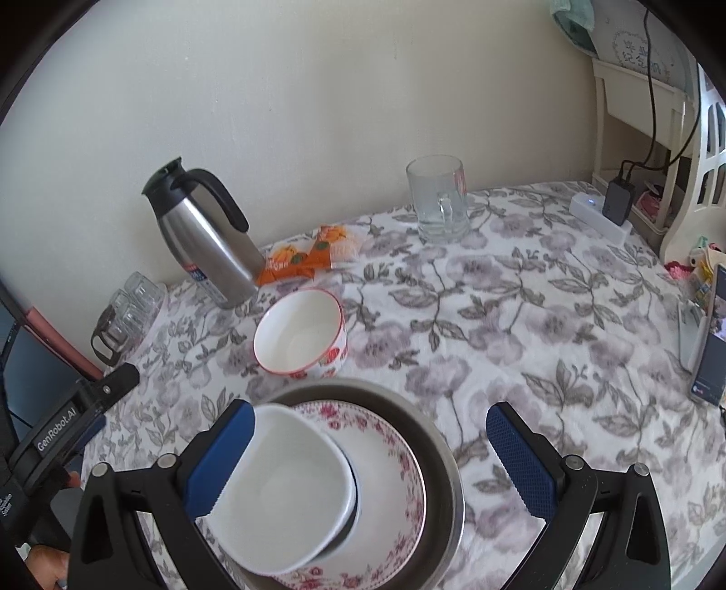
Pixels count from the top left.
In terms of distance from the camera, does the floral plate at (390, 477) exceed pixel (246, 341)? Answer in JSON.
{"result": false}
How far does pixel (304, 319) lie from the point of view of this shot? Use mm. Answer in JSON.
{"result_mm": 355}
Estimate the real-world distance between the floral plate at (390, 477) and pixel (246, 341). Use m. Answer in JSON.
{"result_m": 0.284}
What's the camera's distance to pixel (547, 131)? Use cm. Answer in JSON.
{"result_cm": 36.6}
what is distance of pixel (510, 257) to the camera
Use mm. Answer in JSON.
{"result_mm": 338}
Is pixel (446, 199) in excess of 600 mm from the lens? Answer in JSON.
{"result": false}
